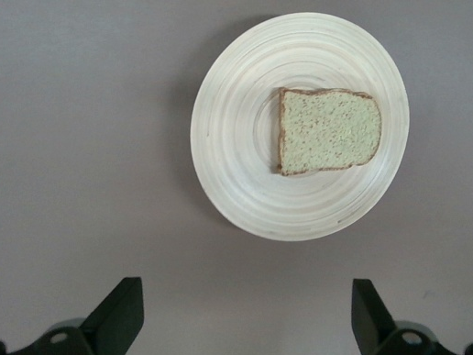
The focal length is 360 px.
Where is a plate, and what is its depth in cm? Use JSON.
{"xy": [296, 50], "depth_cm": 45.4}
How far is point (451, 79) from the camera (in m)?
0.557
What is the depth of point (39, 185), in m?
0.436
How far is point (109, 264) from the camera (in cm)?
48.7
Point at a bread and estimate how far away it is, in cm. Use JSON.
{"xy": [328, 127], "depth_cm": 48.5}
